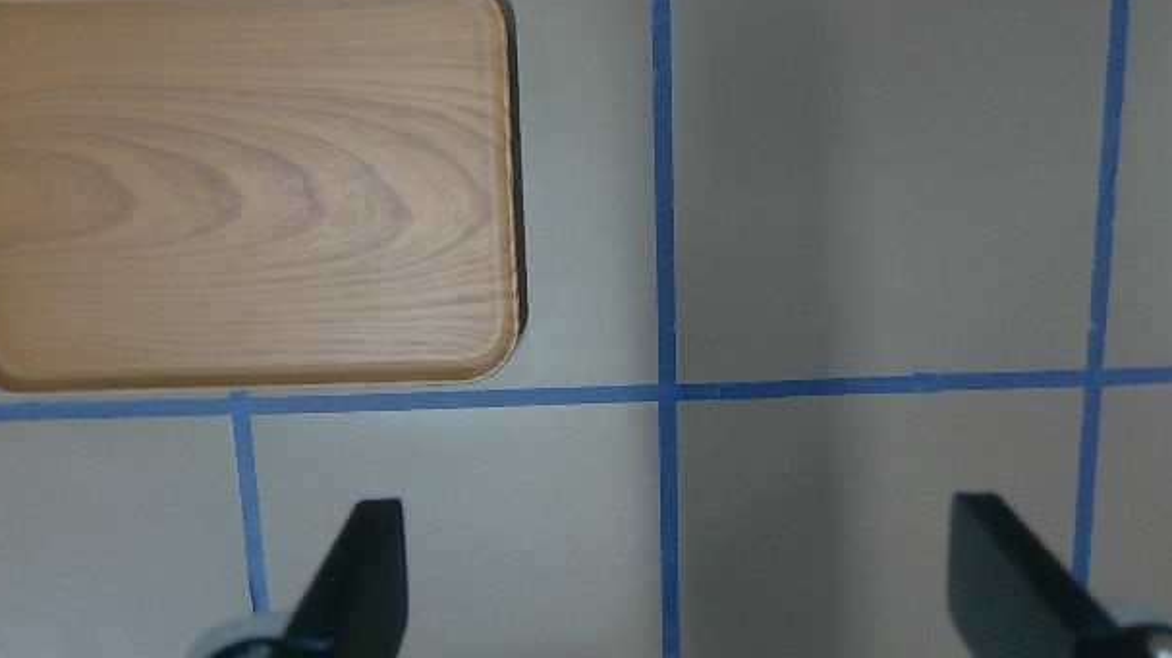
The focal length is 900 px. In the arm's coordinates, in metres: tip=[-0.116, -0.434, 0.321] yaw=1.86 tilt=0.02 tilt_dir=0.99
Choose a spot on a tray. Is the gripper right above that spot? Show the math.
Tray: at (230, 176)
Spot straight below the gripper: (623, 228)
Error right in the picture: about -0.210 m
Error up in the picture: about 0.033 m
Picture right, in the arm's axes = (cos(yaw), sin(yaw)) = (cos(1.86), sin(1.86)) = (-0.285, 0.958)
Picture up, in the arm's axes = (-sin(yaw), cos(yaw)) = (-0.958, -0.285)
Move = error right * picture right + error up * picture up = -0.210 * (-0.285, 0.958) + 0.033 * (-0.958, -0.285) = (0.028, -0.211) m
Target = tip + move = (-0.116, -0.434) + (0.028, -0.211) = (-0.088, -0.645) m
Length of the move = sqrt(0.028^2 + (-0.211)^2) = 0.213 m
Lined up (within 0.02 m)? 0.213 >= 0.02, so no
